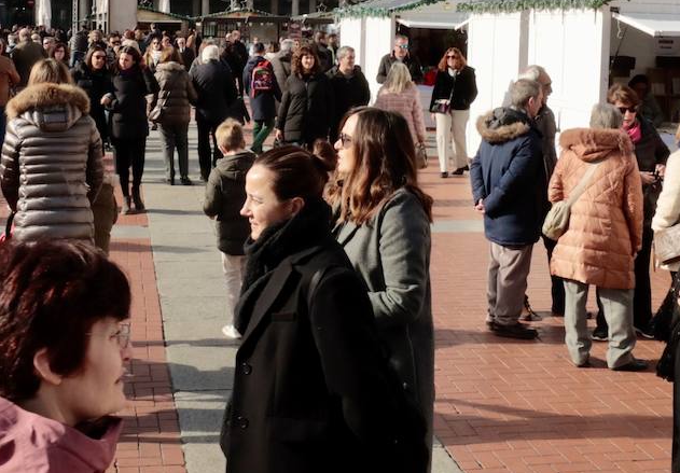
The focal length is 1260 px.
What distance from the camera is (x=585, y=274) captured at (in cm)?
688

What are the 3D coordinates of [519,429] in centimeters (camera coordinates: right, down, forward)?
(83, 89, 598)

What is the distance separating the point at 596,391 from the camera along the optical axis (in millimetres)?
6652

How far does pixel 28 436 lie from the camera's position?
5.29 ft

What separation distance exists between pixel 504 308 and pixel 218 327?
5.76ft

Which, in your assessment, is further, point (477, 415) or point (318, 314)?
point (477, 415)

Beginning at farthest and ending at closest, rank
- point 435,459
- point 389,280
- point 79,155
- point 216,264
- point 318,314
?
1. point 216,264
2. point 79,155
3. point 435,459
4. point 389,280
5. point 318,314

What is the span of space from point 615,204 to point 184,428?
8.81 ft

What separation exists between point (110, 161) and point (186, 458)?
11.1 m

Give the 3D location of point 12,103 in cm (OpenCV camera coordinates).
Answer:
(-171, -69, 646)

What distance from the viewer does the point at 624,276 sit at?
6912mm

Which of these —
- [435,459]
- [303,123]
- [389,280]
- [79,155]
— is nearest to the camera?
[389,280]

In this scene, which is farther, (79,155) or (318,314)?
(79,155)

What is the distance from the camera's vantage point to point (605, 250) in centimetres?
691

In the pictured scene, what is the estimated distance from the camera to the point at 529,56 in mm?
16231

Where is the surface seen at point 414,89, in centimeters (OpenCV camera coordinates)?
(78, -154, 1329)

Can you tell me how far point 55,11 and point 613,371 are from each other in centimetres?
6467

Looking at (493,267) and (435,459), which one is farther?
(493,267)

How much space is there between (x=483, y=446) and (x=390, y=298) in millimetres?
2086

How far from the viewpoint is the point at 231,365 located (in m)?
6.93

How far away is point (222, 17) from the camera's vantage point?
149 feet

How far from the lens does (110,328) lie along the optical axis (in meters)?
1.85

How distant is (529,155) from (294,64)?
547 centimetres
